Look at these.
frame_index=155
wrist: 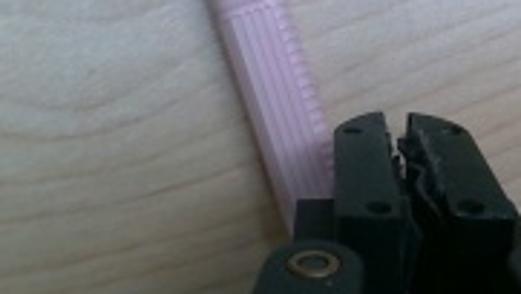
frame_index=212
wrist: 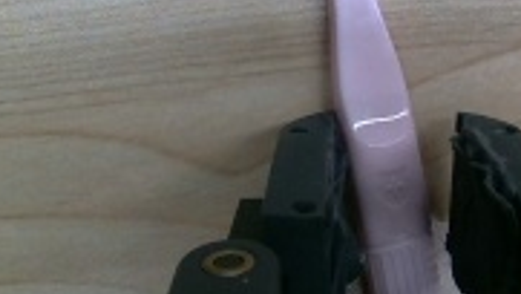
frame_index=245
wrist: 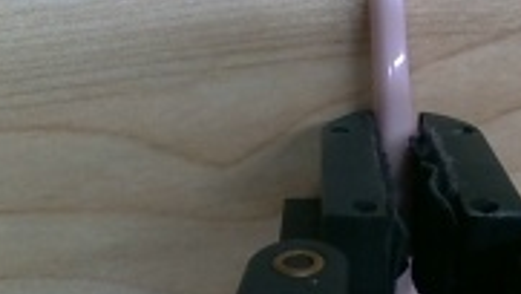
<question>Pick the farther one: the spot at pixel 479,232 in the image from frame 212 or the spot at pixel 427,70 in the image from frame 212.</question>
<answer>It would be the spot at pixel 427,70 in the image from frame 212.</answer>
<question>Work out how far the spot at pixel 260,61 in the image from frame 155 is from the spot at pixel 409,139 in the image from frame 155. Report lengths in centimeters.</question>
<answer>My estimate is 3.0 cm.</answer>
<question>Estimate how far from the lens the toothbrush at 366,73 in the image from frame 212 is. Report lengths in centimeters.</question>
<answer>I'd estimate 9.8 cm.</answer>
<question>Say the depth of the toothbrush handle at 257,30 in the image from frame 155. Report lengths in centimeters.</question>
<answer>That's 11.0 cm.</answer>
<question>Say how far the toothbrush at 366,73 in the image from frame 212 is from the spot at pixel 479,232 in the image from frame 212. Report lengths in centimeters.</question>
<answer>Approximately 3.1 cm.</answer>
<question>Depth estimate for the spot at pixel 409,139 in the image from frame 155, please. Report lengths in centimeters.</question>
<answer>That's 9.8 cm.</answer>
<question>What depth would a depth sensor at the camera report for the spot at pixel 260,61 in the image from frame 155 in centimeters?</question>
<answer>It's roughly 11.0 cm from the lens.</answer>
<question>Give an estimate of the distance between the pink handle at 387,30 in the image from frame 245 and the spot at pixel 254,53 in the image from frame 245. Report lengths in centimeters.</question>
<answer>It comes to 2.3 cm.</answer>
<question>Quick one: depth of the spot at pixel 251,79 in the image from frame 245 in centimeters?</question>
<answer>Estimated at 10.6 cm.</answer>
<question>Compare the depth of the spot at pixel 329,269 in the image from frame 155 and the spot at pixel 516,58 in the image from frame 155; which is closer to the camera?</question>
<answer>Looks like the spot at pixel 329,269 in the image from frame 155.</answer>
